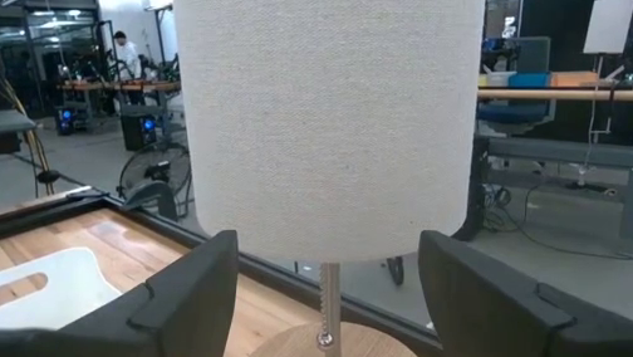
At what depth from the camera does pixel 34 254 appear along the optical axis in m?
0.551

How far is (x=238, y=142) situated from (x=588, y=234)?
2457 mm

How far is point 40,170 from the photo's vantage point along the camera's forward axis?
1.130 meters

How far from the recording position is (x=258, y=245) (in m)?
0.201

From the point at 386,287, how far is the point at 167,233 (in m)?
1.417

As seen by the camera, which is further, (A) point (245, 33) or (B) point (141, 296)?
(A) point (245, 33)

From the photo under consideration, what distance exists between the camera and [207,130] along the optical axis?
0.192 metres

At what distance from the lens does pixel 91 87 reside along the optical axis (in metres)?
4.364

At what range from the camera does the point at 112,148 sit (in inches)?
149.84

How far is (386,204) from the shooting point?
191mm

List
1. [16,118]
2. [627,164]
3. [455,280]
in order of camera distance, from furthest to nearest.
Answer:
[627,164] → [16,118] → [455,280]

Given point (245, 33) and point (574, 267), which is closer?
point (245, 33)

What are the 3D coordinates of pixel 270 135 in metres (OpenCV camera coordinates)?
(-0.021, -0.020, 0.185)

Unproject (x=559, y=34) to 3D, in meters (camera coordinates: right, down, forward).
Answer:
(1.562, -0.926, 2.675)

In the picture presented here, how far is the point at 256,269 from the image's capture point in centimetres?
48.1

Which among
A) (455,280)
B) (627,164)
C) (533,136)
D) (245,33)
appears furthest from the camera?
(533,136)

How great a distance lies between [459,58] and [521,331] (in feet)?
0.458

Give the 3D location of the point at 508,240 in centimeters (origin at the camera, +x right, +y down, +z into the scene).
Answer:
(98.5, 32.1, 214.0)

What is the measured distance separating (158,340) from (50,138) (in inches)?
209.61

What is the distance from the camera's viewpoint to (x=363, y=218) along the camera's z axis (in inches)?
7.54

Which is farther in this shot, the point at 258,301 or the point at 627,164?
the point at 627,164

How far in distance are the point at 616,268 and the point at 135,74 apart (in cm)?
449.9

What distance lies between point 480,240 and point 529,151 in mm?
508
